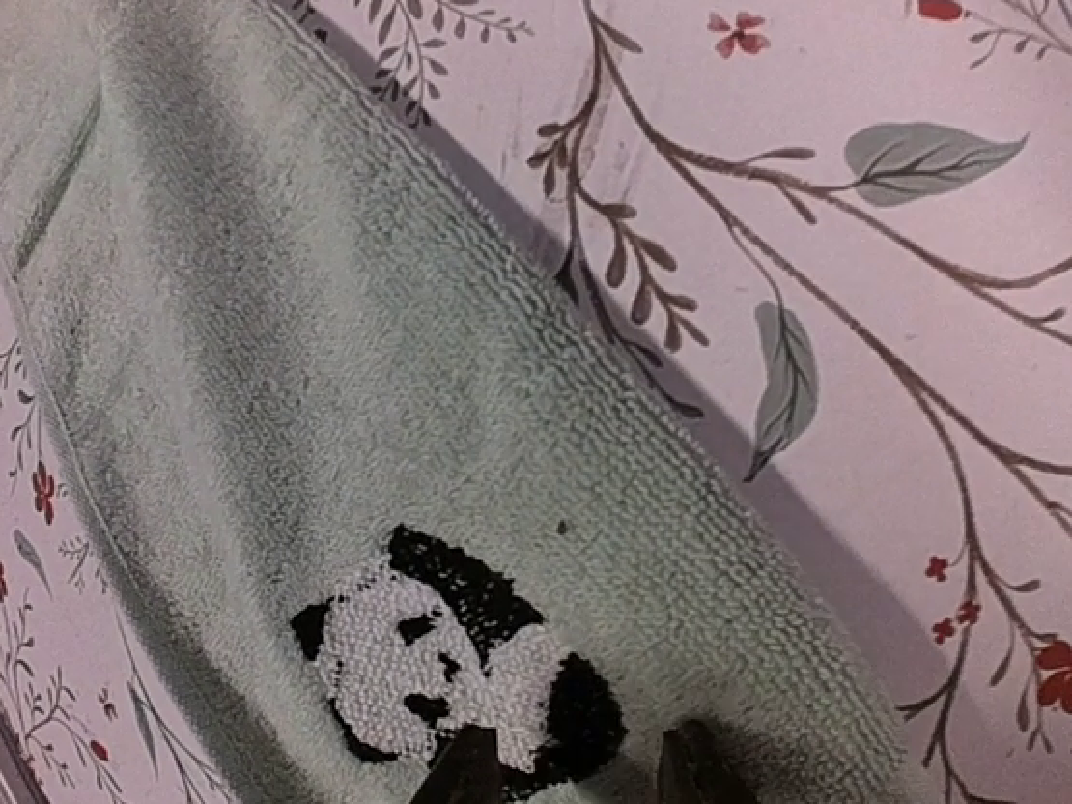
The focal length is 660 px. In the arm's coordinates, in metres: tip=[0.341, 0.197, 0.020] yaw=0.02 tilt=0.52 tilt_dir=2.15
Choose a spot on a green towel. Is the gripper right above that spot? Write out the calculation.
Green towel: at (389, 513)
Where the gripper would land: (593, 728)
Offset right in the picture ≈ -0.036 m
Offset up in the picture ≈ 0.036 m
Picture right, in the arm's axes = (cos(yaw), sin(yaw)) = (cos(0.02), sin(0.02)) = (1.000, 0.020)
Picture up, in the arm's axes = (-sin(yaw), cos(yaw)) = (-0.020, 1.000)
Move = offset right · picture right + offset up · picture up = -0.036 · (1.000, 0.020) + 0.036 · (-0.020, 1.000) = (-0.037, 0.035) m
Target = tip + move = (0.341, 0.197) + (-0.037, 0.035) = (0.304, 0.232) m
Length of the move = √((-0.037)² + 0.035²) = 0.051 m
Lined up (within 0.02 m)? 0.051 ≥ 0.02, so no
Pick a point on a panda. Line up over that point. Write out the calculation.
Panda: at (427, 650)
Where the gripper would land: (593, 728)
Offset right in the picture ≈ -0.030 m
Offset up in the picture ≈ 0.011 m
Picture right, in the arm's axes = (cos(yaw), sin(yaw)) = (cos(0.02), sin(0.02)) = (1.000, 0.020)
Picture up, in the arm's axes = (-sin(yaw), cos(yaw)) = (-0.020, 1.000)
Move = offset right · picture right + offset up · picture up = -0.030 · (1.000, 0.020) + 0.011 · (-0.020, 1.000) = (-0.030, 0.010) m
Target = tip + move = (0.341, 0.197) + (-0.030, 0.010) = (0.311, 0.207) m
Length of the move = √((-0.030)² + 0.010²) = 0.032 m
Lined up to begin with (within 0.02 m)? 0.032 ≥ 0.02, so no
